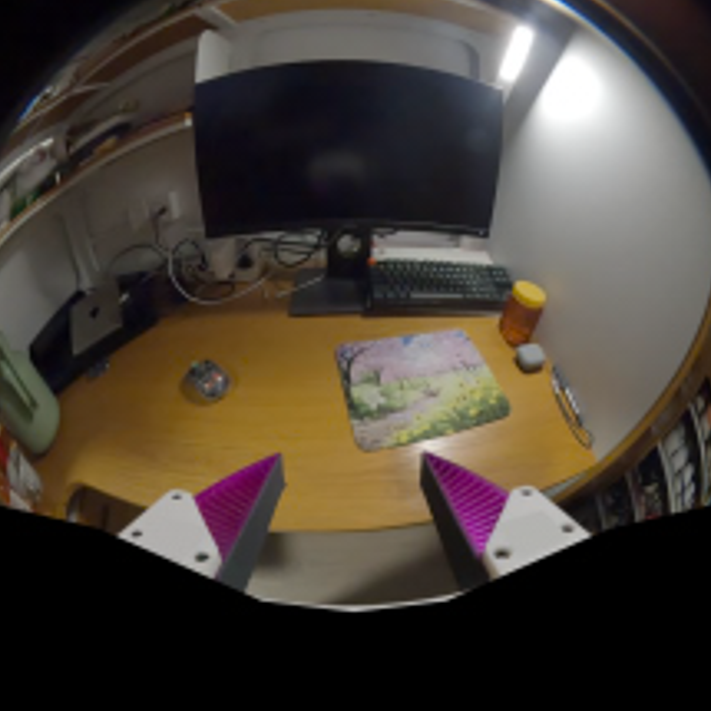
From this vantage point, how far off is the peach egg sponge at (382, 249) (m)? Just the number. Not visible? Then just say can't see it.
can't see it
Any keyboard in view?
Yes
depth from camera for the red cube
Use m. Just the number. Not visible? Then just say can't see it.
can't see it
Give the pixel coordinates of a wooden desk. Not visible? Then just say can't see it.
(282, 411)
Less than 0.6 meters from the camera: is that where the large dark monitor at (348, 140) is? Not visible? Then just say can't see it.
Yes
